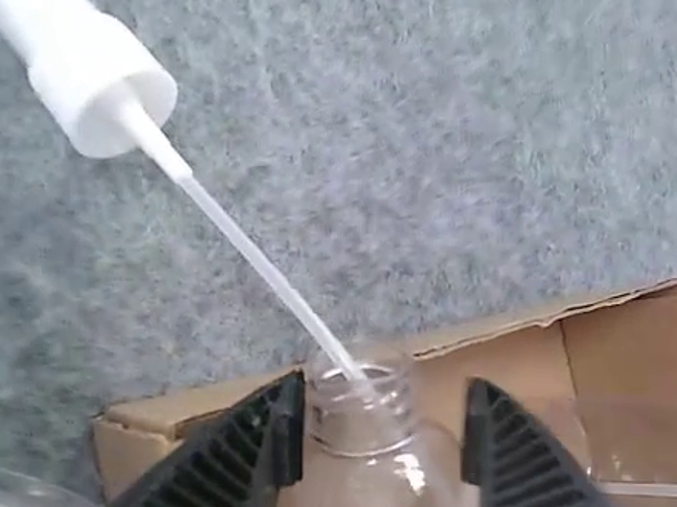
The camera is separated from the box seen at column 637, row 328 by 0.20 metres.
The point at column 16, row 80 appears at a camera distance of 0.15 metres.
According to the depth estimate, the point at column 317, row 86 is 0.19 metres from the camera.
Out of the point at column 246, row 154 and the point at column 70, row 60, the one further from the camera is the point at column 246, row 154.
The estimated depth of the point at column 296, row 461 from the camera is 0.12 metres.
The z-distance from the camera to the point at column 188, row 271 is 0.16 metres.
